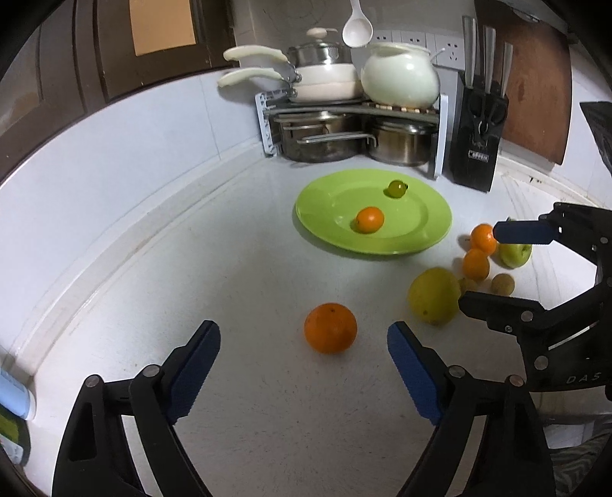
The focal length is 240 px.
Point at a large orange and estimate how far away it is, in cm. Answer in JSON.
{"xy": [330, 327], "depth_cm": 16.8}
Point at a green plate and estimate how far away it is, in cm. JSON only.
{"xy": [417, 220], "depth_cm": 29.5}
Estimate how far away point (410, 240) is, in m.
0.257
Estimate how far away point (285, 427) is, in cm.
14.3
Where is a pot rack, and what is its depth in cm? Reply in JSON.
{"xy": [275, 102], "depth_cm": 46.5}
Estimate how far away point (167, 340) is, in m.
0.207
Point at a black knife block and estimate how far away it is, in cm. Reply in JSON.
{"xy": [481, 112], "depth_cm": 25.4}
